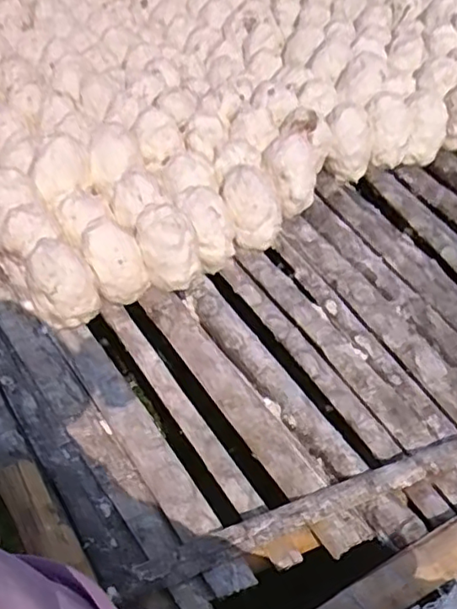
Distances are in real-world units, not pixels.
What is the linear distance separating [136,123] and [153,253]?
240mm

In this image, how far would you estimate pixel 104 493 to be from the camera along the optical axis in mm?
643

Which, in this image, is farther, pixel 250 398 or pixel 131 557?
pixel 250 398

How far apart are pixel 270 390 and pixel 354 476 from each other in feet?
0.526

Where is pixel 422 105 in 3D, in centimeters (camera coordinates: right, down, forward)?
(31.8, -29.6, 113.9)

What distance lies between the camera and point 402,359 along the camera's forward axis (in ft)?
2.719

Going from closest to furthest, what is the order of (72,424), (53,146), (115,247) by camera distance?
(72,424)
(115,247)
(53,146)

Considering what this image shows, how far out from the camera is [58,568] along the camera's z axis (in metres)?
0.295

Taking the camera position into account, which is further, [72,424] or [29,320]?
[29,320]

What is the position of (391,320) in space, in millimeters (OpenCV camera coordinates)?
(226, 35, 873)

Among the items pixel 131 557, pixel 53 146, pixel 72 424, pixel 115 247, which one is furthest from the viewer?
pixel 53 146

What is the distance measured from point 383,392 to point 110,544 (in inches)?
15.71

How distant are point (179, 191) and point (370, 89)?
1.289 feet

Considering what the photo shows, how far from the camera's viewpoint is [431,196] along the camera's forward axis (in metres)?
1.102

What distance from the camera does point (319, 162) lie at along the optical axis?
1.059 m

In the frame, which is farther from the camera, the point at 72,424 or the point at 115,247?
the point at 115,247

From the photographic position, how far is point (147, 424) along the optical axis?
0.701m

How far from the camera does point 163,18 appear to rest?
1.384 meters

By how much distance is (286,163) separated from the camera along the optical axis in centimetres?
98.3

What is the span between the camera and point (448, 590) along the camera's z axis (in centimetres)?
56.5

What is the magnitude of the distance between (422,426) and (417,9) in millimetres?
903

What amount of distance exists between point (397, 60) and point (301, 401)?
2.328ft

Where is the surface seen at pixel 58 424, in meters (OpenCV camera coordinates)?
(-0.201, 0.145, 0.699)
